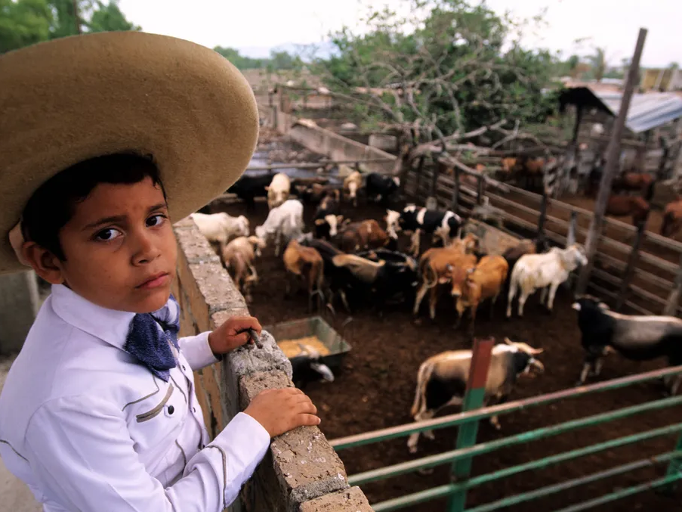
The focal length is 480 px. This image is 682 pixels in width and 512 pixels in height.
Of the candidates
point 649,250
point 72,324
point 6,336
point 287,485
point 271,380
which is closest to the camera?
point 72,324

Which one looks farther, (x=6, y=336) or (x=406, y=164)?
(x=406, y=164)

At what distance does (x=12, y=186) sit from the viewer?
0.96m

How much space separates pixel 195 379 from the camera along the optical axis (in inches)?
129

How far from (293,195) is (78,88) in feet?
34.2

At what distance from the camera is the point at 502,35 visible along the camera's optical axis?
11313 mm

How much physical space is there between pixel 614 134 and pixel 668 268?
2.05 meters

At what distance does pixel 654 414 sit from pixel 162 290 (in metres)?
5.87

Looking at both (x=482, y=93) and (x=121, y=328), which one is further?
(x=482, y=93)

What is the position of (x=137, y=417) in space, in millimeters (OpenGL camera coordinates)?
(-459, -365, -1089)

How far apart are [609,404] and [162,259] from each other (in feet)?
18.6

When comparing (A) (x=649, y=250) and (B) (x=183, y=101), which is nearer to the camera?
(B) (x=183, y=101)

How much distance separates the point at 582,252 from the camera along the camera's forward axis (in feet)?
24.2

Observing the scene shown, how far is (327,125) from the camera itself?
20.3 meters

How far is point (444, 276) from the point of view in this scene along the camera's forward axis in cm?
674

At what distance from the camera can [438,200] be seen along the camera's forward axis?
11.5 meters

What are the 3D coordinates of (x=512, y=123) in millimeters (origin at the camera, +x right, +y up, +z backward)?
(4839, 3728, -13389)

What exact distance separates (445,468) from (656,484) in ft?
5.59

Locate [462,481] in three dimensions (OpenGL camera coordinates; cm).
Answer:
(73, -134, -284)

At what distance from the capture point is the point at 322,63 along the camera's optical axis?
11.0 m

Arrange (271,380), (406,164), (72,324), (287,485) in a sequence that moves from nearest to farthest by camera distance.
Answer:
(72,324), (287,485), (271,380), (406,164)

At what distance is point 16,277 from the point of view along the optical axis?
3558 mm

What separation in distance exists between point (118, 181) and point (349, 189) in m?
10.9
